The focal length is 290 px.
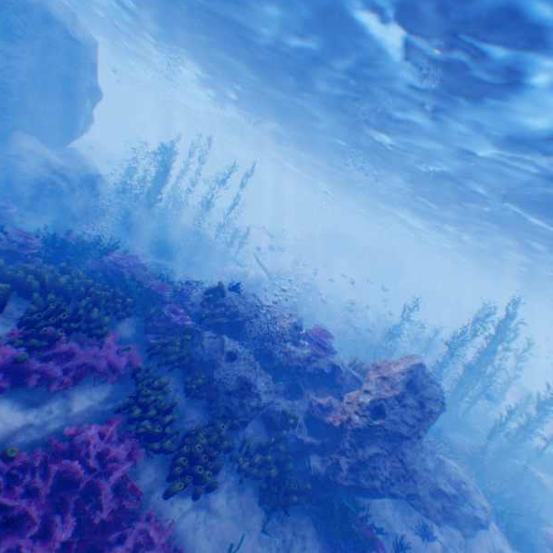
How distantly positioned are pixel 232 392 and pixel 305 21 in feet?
42.3

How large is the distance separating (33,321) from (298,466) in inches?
288

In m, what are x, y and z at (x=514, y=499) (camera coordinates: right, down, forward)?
(10.60, 9.95, 12.60)

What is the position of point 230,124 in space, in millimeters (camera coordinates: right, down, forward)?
(-5569, -18590, 36475)

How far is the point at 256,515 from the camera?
21.6 ft

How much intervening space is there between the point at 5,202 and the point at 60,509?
1370 cm

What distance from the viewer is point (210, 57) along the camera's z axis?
1907cm

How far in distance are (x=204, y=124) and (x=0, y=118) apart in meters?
37.2

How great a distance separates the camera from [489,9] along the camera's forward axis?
6820mm

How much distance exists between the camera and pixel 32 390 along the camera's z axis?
567 centimetres

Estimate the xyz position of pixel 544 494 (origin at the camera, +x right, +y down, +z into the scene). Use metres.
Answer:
(13.96, 11.34, 14.70)

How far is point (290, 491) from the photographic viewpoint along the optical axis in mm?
6881

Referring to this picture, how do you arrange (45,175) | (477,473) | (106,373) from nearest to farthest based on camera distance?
(106,373)
(477,473)
(45,175)

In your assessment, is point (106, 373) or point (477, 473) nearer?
point (106, 373)

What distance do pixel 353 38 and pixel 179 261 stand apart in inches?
619

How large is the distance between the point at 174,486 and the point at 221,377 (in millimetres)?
2697

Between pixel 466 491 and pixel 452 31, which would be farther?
pixel 466 491

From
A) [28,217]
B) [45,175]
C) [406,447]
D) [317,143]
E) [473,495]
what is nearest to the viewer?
[406,447]

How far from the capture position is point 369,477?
718 cm

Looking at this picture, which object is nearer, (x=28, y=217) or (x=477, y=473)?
(x=477, y=473)

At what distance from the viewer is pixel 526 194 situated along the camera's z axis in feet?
44.7

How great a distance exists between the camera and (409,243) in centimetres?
5077

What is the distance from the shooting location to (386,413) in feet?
24.6
